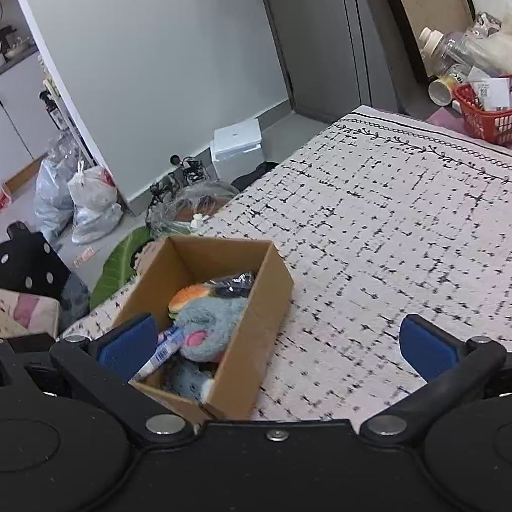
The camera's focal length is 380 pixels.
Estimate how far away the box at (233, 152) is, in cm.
147.4
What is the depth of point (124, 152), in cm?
136.7
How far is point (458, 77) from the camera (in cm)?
73.0
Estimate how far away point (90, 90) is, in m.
1.176
